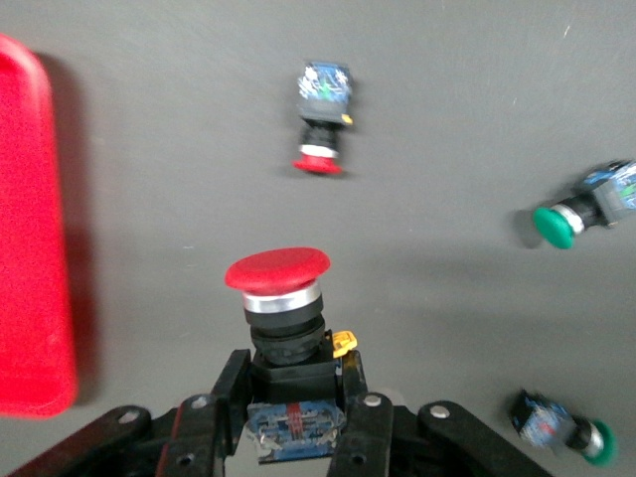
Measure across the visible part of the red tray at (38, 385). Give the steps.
Physical size ≈ 31.3 cm
Opposite edges: (38, 60), (38, 416)
Size in the image = 416 − 60 = 356 px
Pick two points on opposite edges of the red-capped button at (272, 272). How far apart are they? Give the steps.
Physical size ≈ 4.0 cm
Opposite edges: (224, 279), (329, 264)
Size in the image = √((329 − 224)² + (279 − 264)²) = 106 px
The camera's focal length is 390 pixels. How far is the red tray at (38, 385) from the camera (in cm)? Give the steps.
Distance = focal length × physical size ÷ size in the image = 390 × 31.3 ÷ 356 = 34.3 cm
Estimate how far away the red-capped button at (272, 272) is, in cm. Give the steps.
Distance = focal length × physical size ÷ size in the image = 390 × 4.0 ÷ 106 = 14.7 cm
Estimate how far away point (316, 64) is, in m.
0.272
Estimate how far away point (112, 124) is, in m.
0.313
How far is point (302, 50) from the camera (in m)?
0.294
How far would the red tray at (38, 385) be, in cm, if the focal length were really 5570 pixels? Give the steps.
Distance = focal length × physical size ÷ size in the image = 5570 × 31.3 ÷ 356 = 489.7 cm
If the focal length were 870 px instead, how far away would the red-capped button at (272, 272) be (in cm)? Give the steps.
Distance = focal length × physical size ÷ size in the image = 870 × 4.0 ÷ 106 = 32.8 cm
